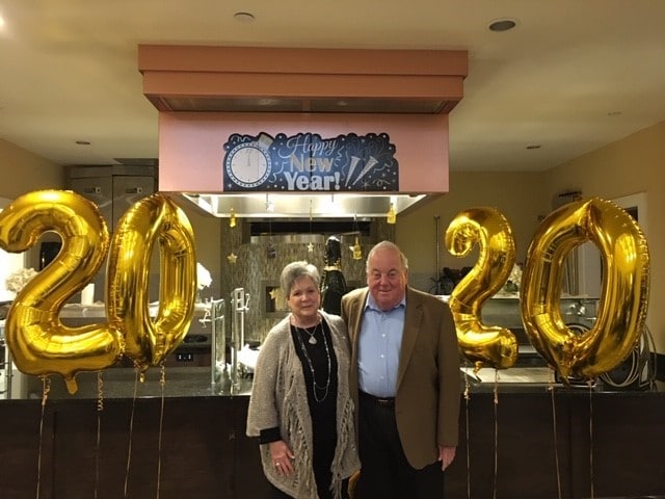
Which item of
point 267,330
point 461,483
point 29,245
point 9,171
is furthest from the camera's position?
point 267,330

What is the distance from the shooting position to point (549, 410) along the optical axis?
255cm

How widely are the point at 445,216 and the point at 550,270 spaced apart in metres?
3.32

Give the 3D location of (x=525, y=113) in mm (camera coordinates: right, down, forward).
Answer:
(1150, -809, 3346)

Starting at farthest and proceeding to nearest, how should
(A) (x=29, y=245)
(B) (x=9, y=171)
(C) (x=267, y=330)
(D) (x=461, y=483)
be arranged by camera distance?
1. (C) (x=267, y=330)
2. (B) (x=9, y=171)
3. (D) (x=461, y=483)
4. (A) (x=29, y=245)

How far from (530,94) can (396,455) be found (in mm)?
2033

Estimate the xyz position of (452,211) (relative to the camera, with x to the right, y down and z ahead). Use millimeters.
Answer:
(1141, -360, 5328)

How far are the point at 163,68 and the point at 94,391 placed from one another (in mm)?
1475

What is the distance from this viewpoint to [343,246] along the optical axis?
15.8 ft

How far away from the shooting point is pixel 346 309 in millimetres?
2070

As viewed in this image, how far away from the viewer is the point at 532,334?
6.78ft

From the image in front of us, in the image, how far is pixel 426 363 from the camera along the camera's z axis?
75.0 inches

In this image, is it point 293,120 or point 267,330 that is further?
point 267,330

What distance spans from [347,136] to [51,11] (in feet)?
4.17

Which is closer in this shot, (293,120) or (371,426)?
(371,426)

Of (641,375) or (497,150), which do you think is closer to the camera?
(641,375)

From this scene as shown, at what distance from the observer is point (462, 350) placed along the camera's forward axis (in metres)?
2.18

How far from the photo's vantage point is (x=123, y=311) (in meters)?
1.84

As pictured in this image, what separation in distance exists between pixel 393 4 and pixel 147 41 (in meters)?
1.02

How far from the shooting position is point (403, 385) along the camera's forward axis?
6.16 feet

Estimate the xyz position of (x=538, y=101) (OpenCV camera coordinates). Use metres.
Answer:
(1.14, -0.82, 3.11)

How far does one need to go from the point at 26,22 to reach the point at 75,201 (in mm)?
764

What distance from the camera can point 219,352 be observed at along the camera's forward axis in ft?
8.95
